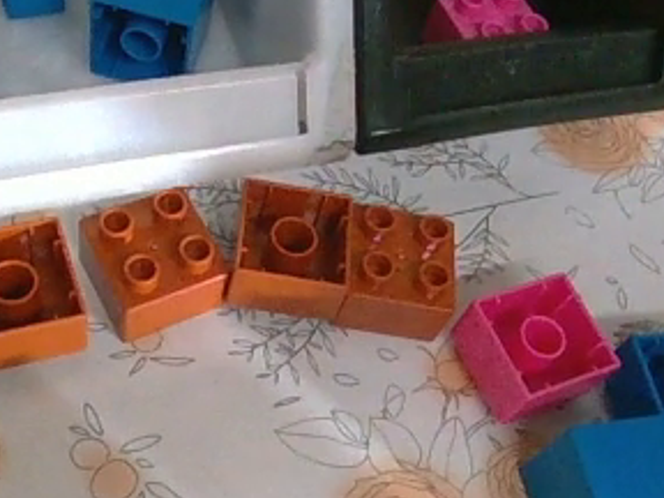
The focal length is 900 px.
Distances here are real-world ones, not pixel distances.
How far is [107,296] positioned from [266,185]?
0.179 ft

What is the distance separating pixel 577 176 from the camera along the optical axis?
0.320 m

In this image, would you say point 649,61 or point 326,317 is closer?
point 326,317

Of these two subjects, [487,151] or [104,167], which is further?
[487,151]

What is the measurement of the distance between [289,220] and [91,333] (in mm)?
63

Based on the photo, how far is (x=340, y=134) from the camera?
259 mm

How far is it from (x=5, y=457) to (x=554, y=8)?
25.2cm

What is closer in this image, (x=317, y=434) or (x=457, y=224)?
(x=317, y=434)

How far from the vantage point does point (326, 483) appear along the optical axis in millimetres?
237

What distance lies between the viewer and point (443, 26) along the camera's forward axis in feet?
1.054

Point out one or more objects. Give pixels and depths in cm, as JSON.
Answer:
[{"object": "black tray", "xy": [531, 79], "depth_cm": 28.5}]

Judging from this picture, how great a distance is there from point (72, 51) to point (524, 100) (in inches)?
5.71

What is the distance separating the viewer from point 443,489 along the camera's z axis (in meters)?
0.244

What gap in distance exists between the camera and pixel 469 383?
0.864ft

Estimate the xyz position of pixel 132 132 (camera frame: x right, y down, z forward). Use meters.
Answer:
(-0.053, -0.031, 0.238)

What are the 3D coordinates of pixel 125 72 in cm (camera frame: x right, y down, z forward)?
(-6.6, -5.6, 28.9)

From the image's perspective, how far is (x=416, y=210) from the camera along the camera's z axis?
295 mm

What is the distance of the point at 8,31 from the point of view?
29.4cm
